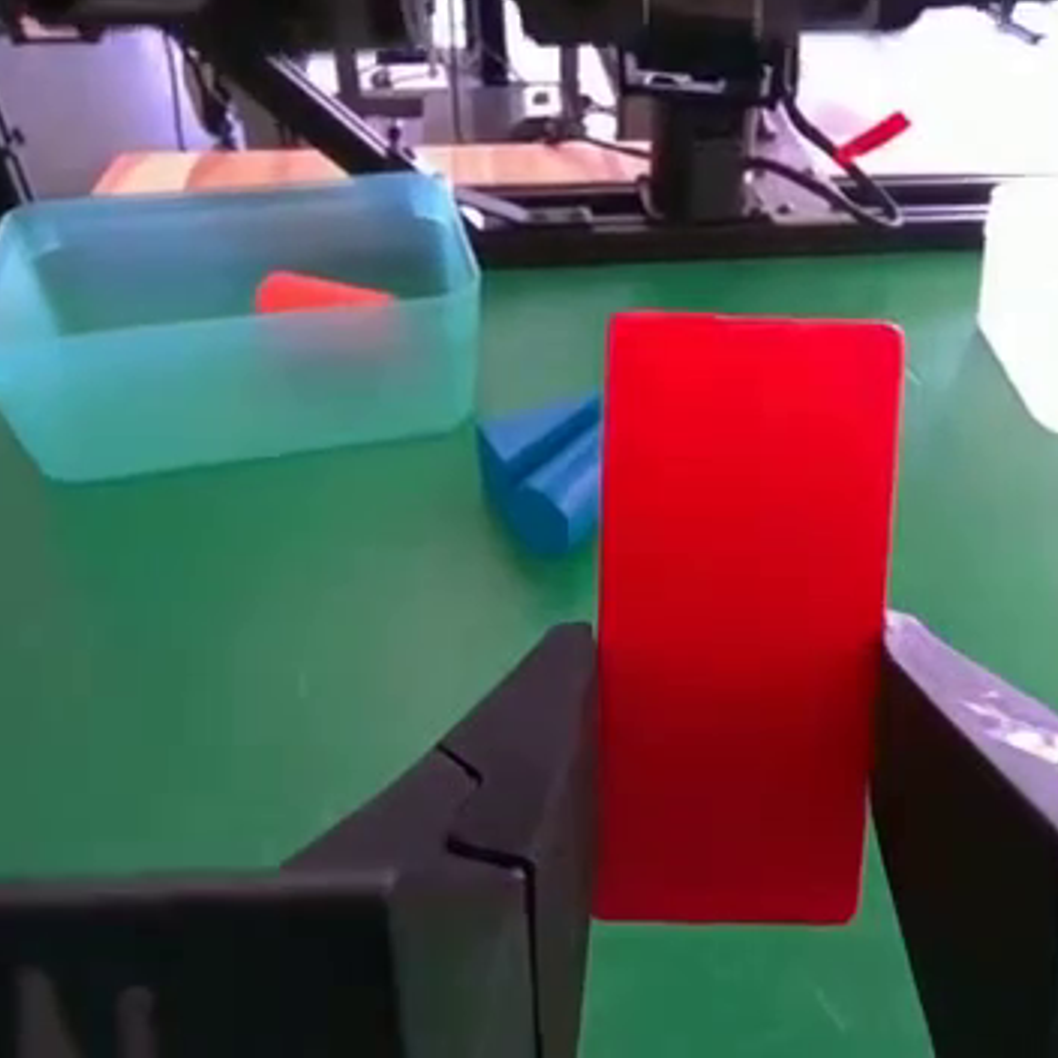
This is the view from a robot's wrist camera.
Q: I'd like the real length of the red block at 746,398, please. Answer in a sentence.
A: I'd put the red block at 746,398 at 2.4 in.
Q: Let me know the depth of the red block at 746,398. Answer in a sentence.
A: It's about 3.6 in away.
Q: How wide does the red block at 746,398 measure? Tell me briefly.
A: 1.1 in wide.
